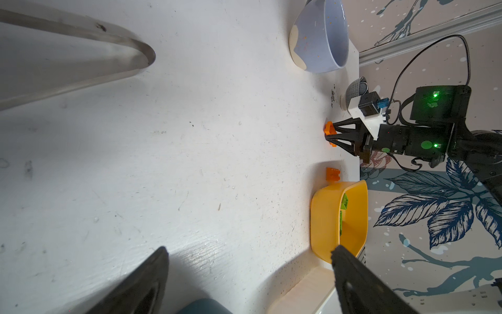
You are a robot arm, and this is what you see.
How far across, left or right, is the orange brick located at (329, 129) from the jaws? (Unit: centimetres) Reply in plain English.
The left/right displacement of the orange brick located at (329, 129) relative to the tool tip is 20.1 cm to the right.
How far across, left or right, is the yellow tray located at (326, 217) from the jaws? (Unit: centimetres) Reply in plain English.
The left/right displacement of the yellow tray located at (326, 217) relative to the tool tip is 15.5 cm to the right.
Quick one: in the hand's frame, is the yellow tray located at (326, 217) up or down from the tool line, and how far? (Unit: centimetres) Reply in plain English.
The TCP, moving up or down in the tool frame to center on the yellow tray located at (326, 217), needs to go 18.0 cm down.
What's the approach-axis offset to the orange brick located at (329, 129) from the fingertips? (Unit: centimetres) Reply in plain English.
In the gripper's forward direction, the gap from the tips to the orange brick located at (329, 129) measures 35.4 cm.
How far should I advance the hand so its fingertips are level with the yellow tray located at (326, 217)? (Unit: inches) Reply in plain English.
Along the gripper's pointing direction, the yellow tray located at (326, 217) lies ahead of the fingertips by 7.9 in.
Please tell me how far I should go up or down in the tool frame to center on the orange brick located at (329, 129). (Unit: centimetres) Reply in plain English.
The up/down offset of the orange brick located at (329, 129) from the tool axis, in the tool frame, is 6.0 cm down.
